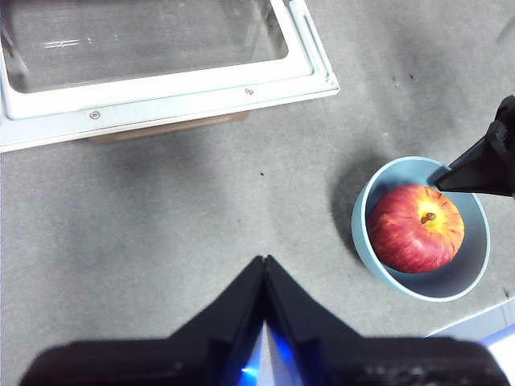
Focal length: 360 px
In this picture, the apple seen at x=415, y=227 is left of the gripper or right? right
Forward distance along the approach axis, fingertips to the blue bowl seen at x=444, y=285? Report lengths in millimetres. 157 millimetres
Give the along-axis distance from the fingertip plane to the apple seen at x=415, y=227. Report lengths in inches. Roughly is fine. 6 inches
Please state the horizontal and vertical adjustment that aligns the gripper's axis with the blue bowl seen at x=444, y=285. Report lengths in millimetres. 151 millimetres to the right, 109 millimetres down
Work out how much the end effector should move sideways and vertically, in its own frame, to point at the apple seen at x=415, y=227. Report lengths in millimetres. 121 millimetres to the right, 57 millimetres down
